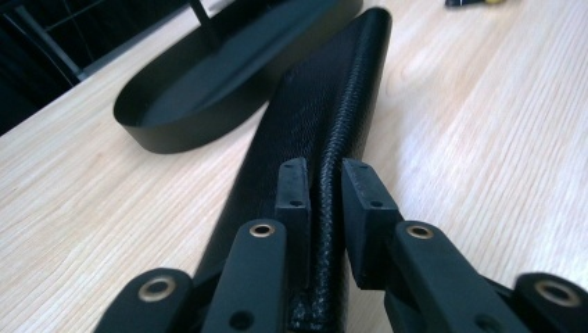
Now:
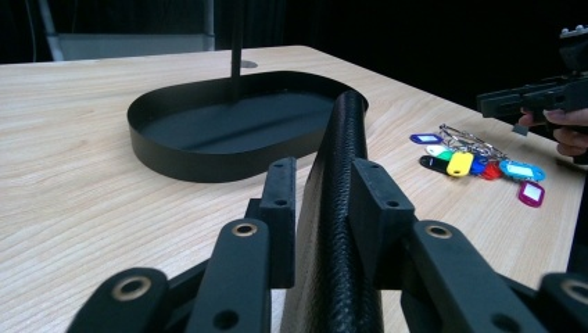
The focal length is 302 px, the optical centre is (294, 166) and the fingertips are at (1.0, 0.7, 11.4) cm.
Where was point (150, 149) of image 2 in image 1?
[150, 135]
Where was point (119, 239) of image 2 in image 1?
[145, 229]
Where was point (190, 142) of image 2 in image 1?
[187, 108]
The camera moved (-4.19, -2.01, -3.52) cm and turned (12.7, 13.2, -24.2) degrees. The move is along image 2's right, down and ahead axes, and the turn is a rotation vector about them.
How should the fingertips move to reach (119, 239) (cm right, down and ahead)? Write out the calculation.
In image 1: (145, 229)
Lens distortion: small
With the camera's turn undone = (145, 229) rotated by (-12.7, -13.2, 24.2) degrees = (3, 218)
Parallax in x = 3 - 119 = -116 px
Pixels from centre = 3 - 294 = -291 px
Depth = (focal length * move right - pixels from centre * move ahead) / parallax = (302 * (-4.19) - (-291) * (-3.52)) / (-116) = (-1265.38 - 1024.32) / (-116) = -2289.7 / (-116) = 19.7 cm
Right of the camera = (x - centre x) * depth / focal length = (119 - 294) * 19.7 / 302 = -11.4 cm
Down from the camera = (y - centre y) * depth / focal length = (239 - 166) * 19.7 / 302 = 4.8 cm
From the fingertips = (right, down, depth) - fingertips = (-11.4, 4.8, 19.7) - (1.0, 0.7, 11.4) = (-12.4, 4.1, 8.3) cm
Between the fingers? no
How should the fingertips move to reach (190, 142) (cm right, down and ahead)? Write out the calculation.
In image 1: (187, 108)
Lens distortion: small
With the camera's turn undone = (187, 108) rotated by (-12.7, -13.2, 24.2) degrees = (131, 115)
Parallax in x = 131 - 190 = -59 px
Pixels from centre = 131 - 294 = -163 px
Depth = (focal length * move right - pixels from centre * move ahead) / parallax = (302 * (-4.19) - (-163) * (-3.52)) / (-59) = (-1265.38 - 573.76) / (-59) = -1839.14 / (-59) = 31.2 cm
Right of the camera = (x - centre x) * depth / focal length = (190 - 294) * 31.2 / 302 = -10.7 cm
Down from the camera = (y - centre y) * depth / focal length = (142 - 166) * 31.2 / 302 = -2.5 cm
From the fingertips = (right, down, depth) - fingertips = (-10.7, -2.5, 31.2) - (1.0, 0.7, 11.4) = (-11.7, -3.2, 19.8) cm
Between the fingers? no
